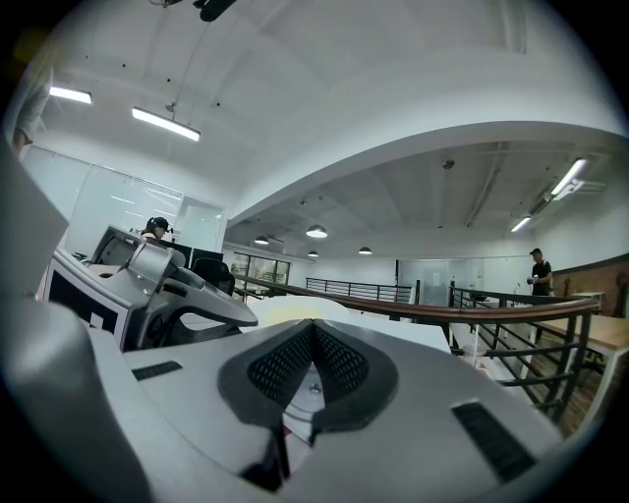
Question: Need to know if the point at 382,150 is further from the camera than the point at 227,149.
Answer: No.

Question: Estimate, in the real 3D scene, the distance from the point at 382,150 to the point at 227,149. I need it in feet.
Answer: approx 11.1 ft

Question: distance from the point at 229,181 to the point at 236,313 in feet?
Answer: Roughly 12.7 ft.

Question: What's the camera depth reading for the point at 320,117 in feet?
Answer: I'd say 5.4 ft.

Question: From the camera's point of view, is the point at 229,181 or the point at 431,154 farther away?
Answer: Farther: the point at 229,181

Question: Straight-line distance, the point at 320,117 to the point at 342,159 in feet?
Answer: Around 3.7 ft, point to point.

